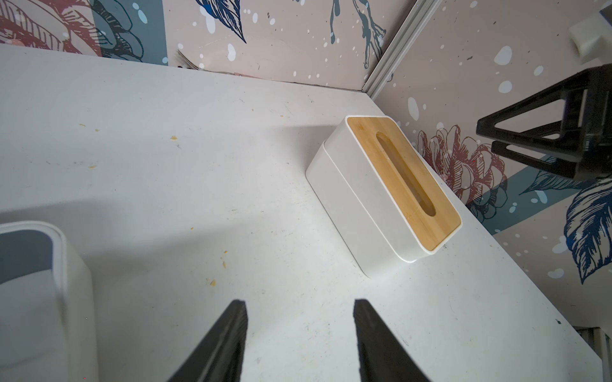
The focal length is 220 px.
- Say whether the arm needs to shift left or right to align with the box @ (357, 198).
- Right.
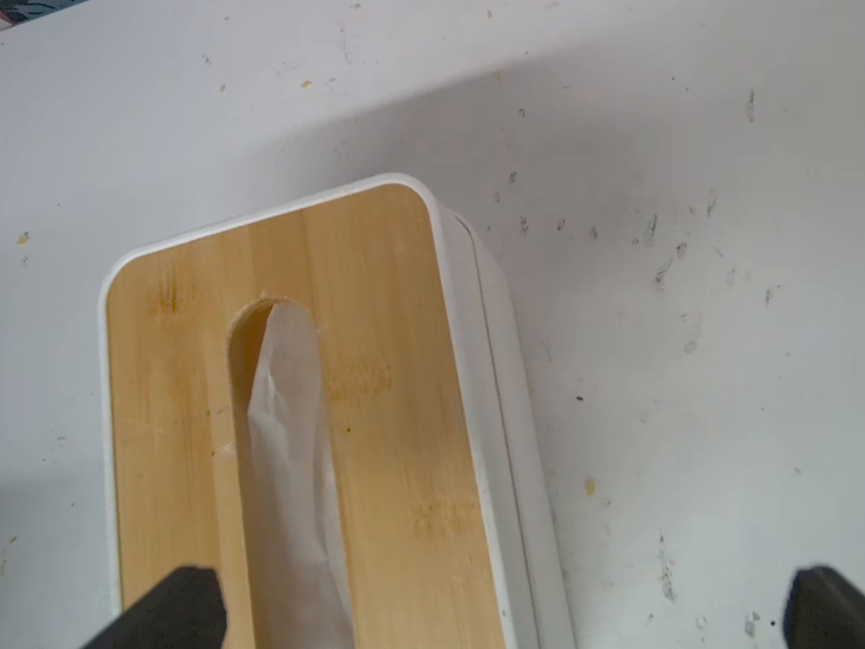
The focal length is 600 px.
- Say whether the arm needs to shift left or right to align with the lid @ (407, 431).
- Left.
